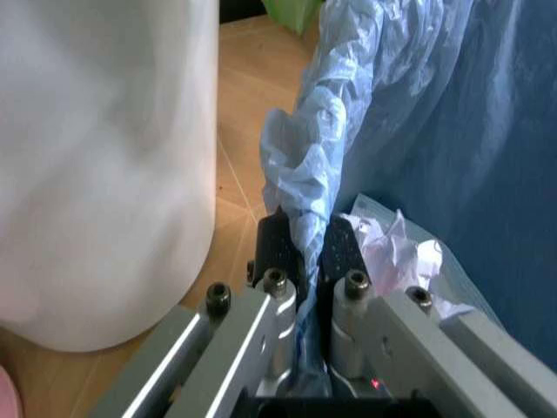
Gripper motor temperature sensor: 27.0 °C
1. Looking at this photo, what's the depth of point (463, 65)? Tell me briefly.
Estimated at 17.9 cm.
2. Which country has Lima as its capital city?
Peru
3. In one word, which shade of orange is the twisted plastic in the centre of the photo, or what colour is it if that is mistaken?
Blue
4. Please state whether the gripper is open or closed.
The gripper is closed on a twisted length of plastic.
5. what depth is the light-blue bag seen at (304, 170) at
Tell me briefly.
I'd estimate 10.3 cm.
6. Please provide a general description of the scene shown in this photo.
A metal gripper with dark fingertips grasps a twisted, light-blue plastic bag above a tan floor. A large, smooth white object with a rounded base stands on the left, and a dark blue surface fills much of the right side. Some crumpled, pale material lies near the fingertips.
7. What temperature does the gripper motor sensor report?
The gripper motor temperature sensor reports 27.0 °C.
